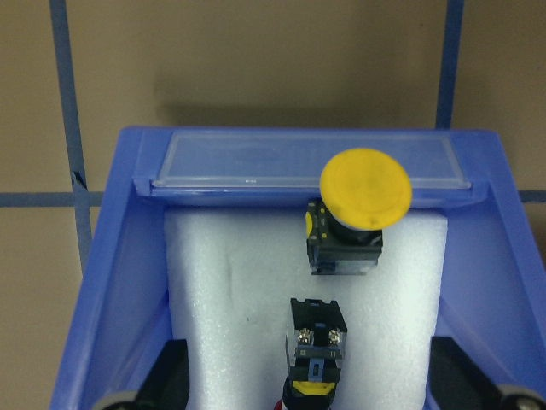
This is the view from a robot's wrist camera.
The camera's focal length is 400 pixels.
[INFO] left or right from the jaws to the yellow button at (364, 185): right
[INFO] the yellow button at (364, 185) forward distance from tips along the approach axis: 11 millimetres
[INFO] in-hand camera vertical offset from the tool axis to the yellow button at (364, 185): 65 millimetres up
